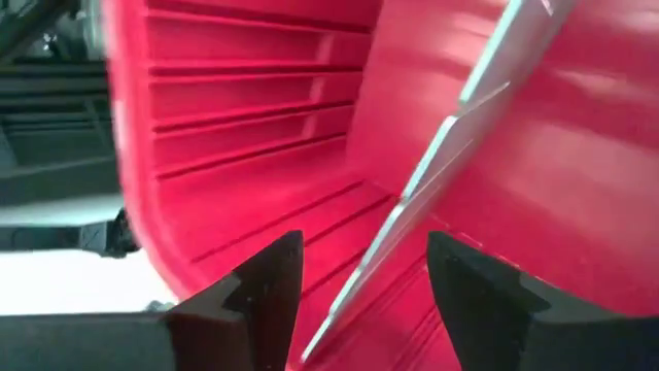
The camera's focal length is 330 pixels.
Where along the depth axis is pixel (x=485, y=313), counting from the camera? Pixel (x=485, y=313) sits about 72 millimeters away.
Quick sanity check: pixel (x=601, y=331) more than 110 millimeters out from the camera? No.
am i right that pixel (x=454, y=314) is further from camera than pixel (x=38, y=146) No.
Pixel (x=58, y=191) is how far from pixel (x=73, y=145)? About 319 millimeters apart.
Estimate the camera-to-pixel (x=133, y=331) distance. 35 millimeters from the camera.
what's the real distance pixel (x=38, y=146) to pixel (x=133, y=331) I'd say 2611 millimeters.
